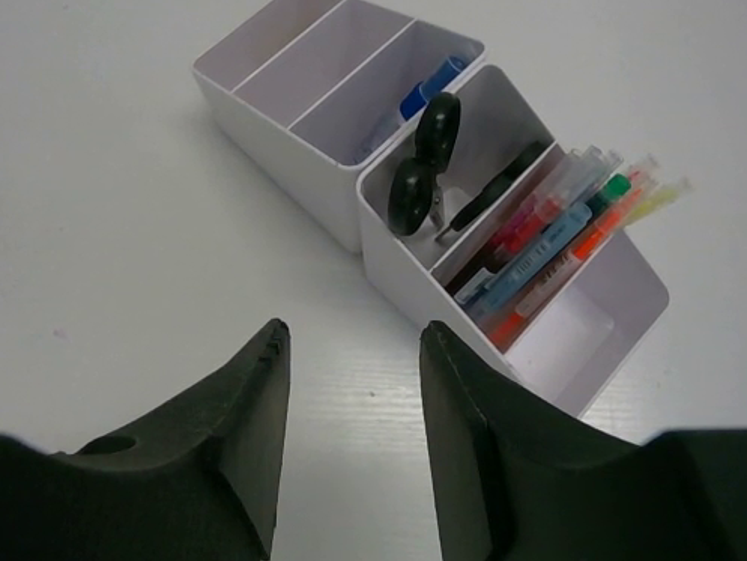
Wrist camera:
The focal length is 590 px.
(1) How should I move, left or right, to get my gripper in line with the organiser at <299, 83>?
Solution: left
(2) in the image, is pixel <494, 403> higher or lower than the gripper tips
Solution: lower
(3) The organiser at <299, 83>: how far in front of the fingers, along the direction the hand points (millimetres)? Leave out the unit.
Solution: 226
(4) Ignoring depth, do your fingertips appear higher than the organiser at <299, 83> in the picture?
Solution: no
